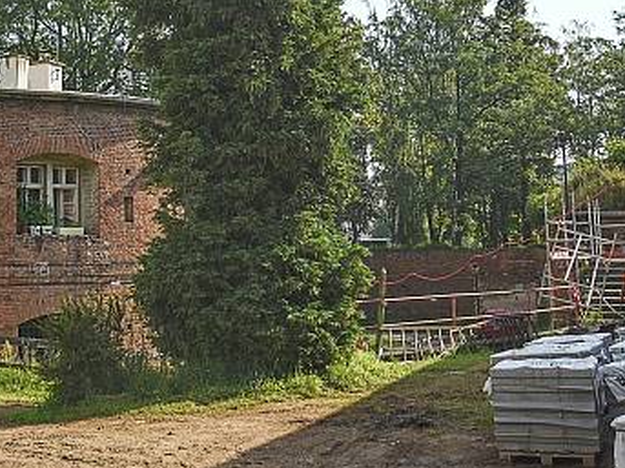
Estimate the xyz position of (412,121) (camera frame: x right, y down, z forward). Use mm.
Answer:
(3958, -4572, 39695)

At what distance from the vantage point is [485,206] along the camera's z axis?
42.9 m

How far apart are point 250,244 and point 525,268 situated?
1939 centimetres

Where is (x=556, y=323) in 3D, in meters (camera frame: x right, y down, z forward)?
(5.67, 2.08, 24.04)

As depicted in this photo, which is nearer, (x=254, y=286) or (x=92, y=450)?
(x=92, y=450)

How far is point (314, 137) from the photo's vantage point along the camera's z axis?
1457 cm

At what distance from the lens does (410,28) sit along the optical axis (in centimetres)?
4055

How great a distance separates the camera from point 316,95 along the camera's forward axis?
14898mm

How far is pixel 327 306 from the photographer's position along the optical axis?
1467 centimetres

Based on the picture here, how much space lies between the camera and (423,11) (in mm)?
40379

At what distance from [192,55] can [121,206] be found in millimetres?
8163

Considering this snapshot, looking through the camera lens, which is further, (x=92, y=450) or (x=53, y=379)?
(x=53, y=379)

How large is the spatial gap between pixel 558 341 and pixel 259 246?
4.44 meters

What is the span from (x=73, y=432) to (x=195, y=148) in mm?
4758

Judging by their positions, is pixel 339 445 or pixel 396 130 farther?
pixel 396 130

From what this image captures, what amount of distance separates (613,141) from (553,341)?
30.3m

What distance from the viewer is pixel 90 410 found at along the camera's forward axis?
12.6m

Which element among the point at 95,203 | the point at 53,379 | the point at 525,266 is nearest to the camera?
the point at 53,379

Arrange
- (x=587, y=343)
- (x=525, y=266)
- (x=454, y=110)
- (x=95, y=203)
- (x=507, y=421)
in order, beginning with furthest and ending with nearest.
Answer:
(x=454, y=110) > (x=525, y=266) > (x=95, y=203) > (x=587, y=343) > (x=507, y=421)

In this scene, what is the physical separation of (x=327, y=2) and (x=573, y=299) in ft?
32.7

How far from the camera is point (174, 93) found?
14475 millimetres

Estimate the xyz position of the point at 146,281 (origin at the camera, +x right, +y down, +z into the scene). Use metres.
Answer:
(-2.46, 0.71, 14.18)

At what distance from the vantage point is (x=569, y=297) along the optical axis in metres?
23.1
